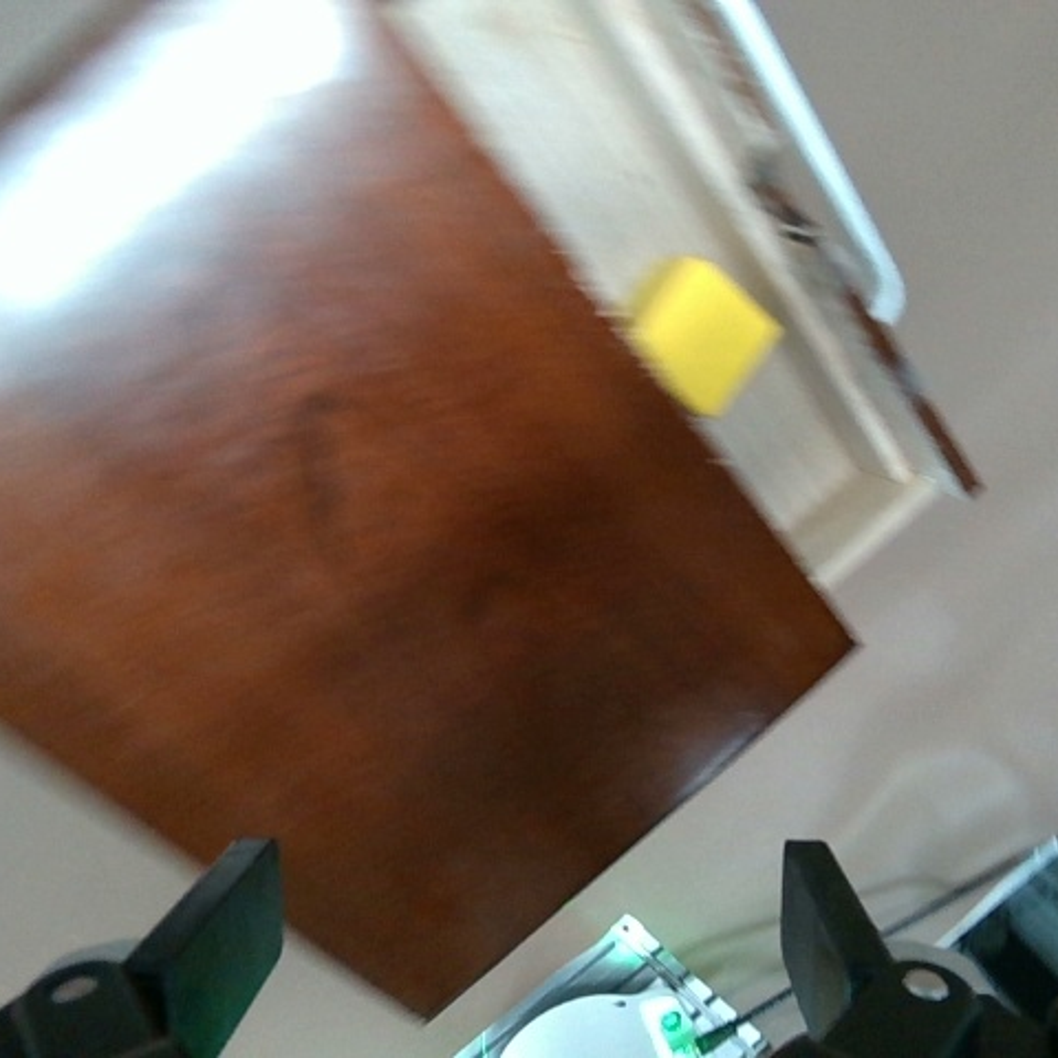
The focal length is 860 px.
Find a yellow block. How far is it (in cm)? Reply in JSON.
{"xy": [706, 331], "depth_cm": 36.1}
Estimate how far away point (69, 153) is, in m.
0.248
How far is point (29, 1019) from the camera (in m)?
0.100
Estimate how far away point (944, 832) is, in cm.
71.0
